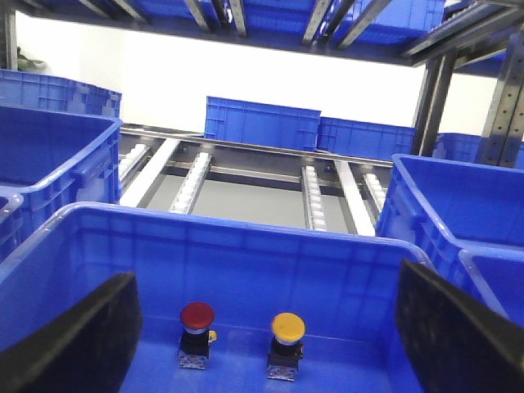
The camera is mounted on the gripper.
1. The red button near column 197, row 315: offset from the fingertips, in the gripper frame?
Left by 76 millimetres, down by 229 millimetres and forward by 283 millimetres
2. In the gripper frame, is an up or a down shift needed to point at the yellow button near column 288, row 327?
Down
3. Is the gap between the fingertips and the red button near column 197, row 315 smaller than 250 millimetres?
No
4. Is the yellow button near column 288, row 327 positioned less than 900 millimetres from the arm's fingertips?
Yes
